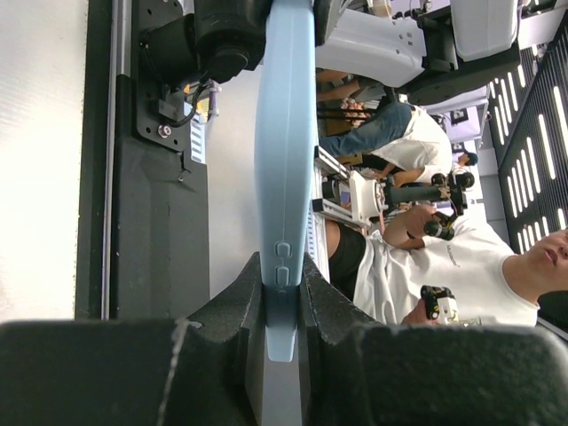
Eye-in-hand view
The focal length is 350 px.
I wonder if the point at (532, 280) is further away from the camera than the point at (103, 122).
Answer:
yes
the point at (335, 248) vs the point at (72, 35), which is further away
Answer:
point at (335, 248)
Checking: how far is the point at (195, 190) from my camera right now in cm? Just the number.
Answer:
42.1
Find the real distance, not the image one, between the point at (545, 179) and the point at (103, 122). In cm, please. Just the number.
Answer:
544.6
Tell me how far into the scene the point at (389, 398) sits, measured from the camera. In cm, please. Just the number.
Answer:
3.0
